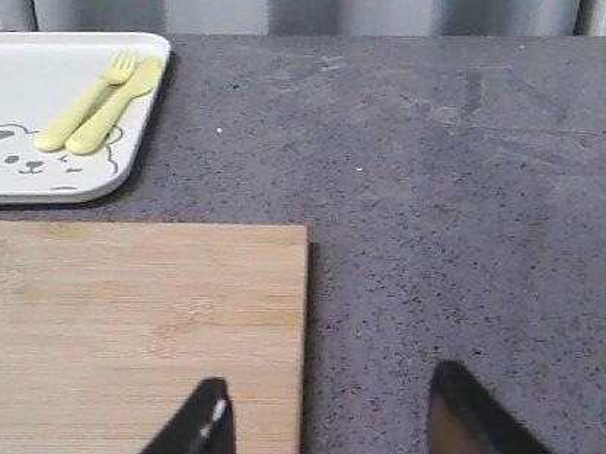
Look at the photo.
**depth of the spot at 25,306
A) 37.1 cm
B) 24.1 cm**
A)

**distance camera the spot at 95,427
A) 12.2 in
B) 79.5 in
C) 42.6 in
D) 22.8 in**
A)

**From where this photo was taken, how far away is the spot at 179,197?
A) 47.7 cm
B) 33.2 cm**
A)

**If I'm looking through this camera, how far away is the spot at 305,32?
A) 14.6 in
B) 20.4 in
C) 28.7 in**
C)

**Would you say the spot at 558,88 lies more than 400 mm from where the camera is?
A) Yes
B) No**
A)

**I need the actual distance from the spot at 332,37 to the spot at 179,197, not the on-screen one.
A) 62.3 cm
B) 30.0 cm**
B)

